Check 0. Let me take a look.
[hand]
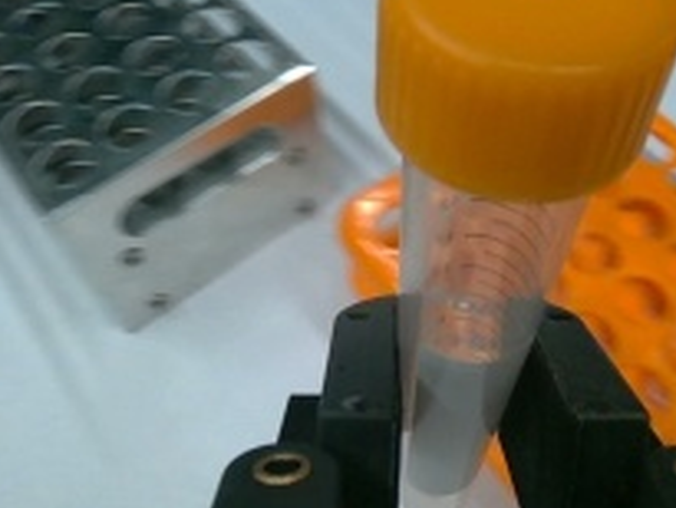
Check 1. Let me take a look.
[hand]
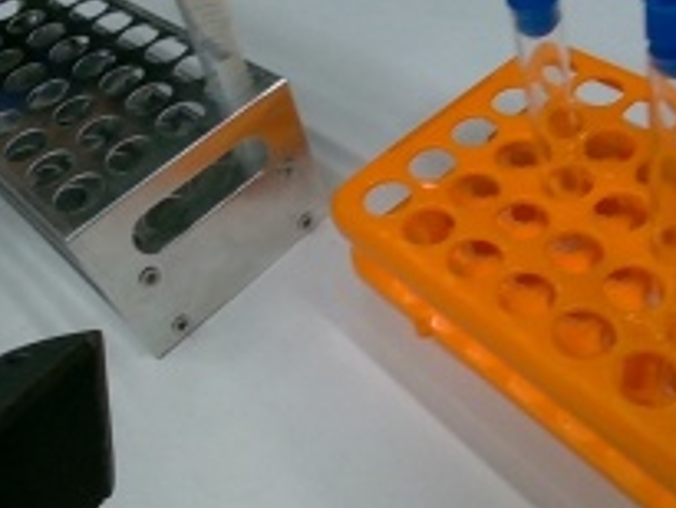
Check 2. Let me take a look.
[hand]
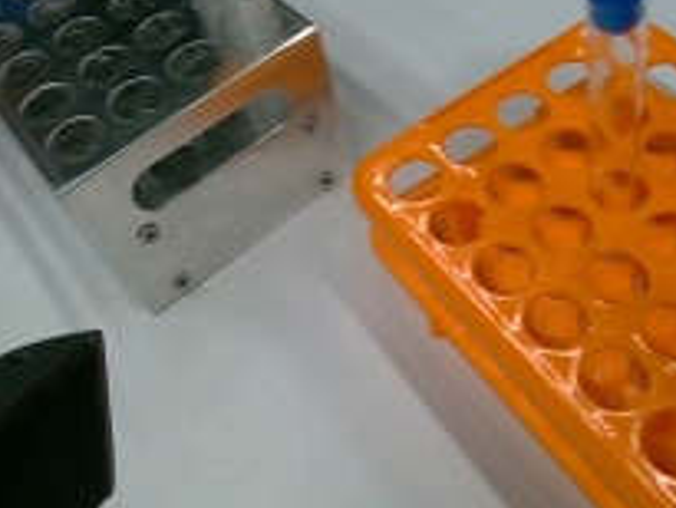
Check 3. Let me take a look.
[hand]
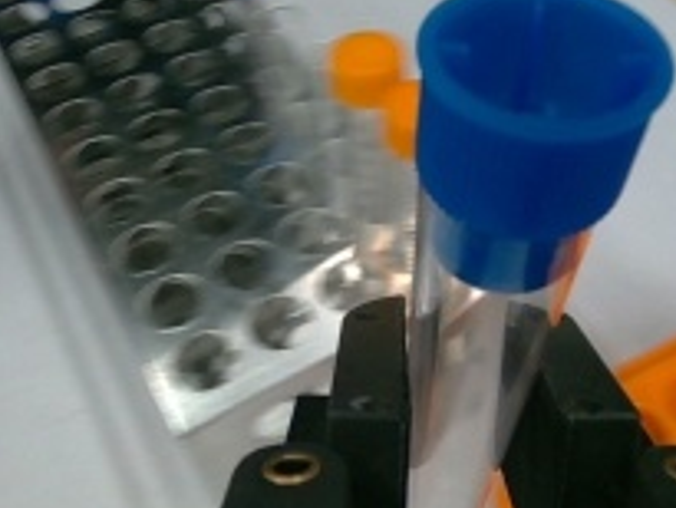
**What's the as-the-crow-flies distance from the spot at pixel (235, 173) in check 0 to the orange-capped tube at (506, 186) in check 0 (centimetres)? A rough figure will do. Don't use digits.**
Twenty-two centimetres

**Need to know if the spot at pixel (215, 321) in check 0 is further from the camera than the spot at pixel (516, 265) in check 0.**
Yes

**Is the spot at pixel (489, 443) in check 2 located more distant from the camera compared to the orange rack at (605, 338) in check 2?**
Yes

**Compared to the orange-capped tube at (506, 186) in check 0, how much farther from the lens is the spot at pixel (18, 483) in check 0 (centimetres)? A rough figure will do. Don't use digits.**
Twenty-one centimetres

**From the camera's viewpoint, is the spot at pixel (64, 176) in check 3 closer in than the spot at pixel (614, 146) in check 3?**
No

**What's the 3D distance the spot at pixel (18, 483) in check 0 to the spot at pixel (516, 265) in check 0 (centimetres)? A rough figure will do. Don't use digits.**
Twenty-five centimetres

